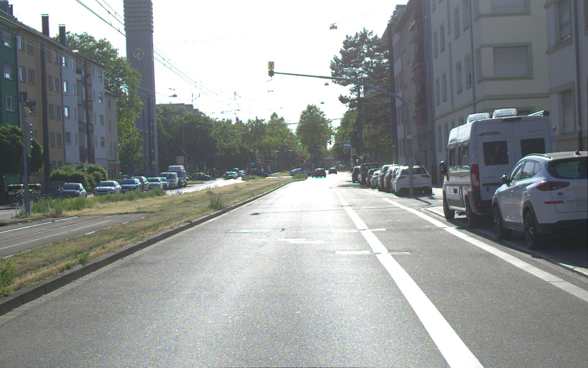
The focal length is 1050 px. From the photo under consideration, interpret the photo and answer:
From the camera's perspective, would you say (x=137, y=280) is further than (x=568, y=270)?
No

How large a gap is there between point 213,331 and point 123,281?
15.6 feet

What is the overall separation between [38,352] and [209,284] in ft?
17.7

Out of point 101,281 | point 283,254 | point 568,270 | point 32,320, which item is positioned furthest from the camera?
point 283,254

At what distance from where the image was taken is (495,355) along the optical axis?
8.53m

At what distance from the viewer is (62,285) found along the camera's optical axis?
13.3 metres

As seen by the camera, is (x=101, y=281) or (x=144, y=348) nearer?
(x=144, y=348)

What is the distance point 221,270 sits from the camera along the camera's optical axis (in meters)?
15.7

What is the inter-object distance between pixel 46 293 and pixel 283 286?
2.98 m

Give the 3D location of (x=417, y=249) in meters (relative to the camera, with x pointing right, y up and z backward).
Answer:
(2.36, -1.29, -19.69)

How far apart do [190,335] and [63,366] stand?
5.89ft

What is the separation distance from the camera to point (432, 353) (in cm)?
868

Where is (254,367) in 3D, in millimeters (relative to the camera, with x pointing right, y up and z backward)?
(-284, -1409, -7958)

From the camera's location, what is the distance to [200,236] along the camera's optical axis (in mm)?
23884

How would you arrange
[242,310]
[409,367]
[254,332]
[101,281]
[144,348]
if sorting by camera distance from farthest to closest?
[101,281], [242,310], [254,332], [144,348], [409,367]

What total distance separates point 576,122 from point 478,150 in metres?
12.5

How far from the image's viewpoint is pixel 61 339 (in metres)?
9.30

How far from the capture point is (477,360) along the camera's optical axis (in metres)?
8.28

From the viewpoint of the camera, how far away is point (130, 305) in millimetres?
11642

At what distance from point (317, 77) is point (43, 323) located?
4068 centimetres

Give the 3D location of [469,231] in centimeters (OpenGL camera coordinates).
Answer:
(423, -120, -2505)

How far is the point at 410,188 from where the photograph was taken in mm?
51215

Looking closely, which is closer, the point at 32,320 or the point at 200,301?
the point at 32,320
